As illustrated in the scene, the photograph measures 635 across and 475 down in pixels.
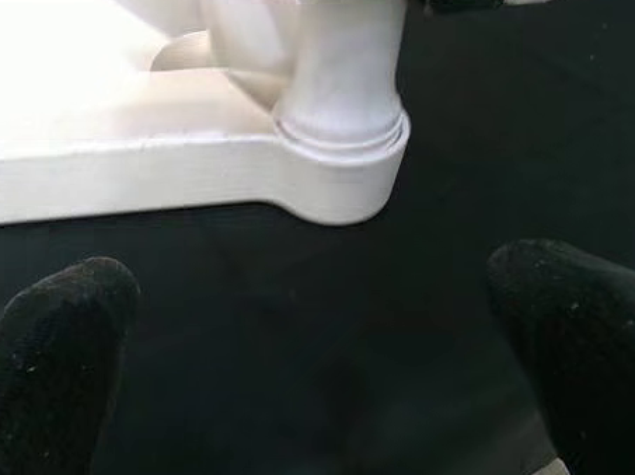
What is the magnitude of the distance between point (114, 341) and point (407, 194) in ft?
0.650

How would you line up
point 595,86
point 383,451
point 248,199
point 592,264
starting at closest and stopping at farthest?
point 592,264
point 383,451
point 248,199
point 595,86

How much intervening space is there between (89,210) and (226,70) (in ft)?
0.278

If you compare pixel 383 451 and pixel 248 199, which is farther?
pixel 248 199

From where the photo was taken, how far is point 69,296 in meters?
0.076

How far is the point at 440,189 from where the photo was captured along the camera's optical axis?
0.266 m

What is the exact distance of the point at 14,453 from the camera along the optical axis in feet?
0.198

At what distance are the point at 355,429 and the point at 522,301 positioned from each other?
11.7 centimetres

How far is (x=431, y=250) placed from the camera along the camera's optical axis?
0.800 ft

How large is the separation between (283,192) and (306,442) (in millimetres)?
98

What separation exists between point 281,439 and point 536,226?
0.147 m

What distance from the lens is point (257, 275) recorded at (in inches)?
8.92

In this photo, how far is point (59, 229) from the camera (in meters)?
0.231

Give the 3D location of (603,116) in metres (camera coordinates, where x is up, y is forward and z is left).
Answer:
(0.066, 0.317, -0.155)

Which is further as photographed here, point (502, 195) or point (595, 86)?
point (595, 86)

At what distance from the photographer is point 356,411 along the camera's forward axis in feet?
0.648

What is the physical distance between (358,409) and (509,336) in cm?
11.0

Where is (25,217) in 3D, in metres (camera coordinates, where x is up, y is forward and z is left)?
(0.008, 0.228, 0.121)

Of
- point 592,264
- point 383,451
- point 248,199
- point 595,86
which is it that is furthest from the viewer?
point 595,86

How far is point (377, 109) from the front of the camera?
0.680ft

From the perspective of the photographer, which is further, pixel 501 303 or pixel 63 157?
pixel 63 157

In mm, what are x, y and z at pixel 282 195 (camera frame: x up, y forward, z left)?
(18, 238, 15)

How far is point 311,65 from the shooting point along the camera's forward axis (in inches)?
7.76
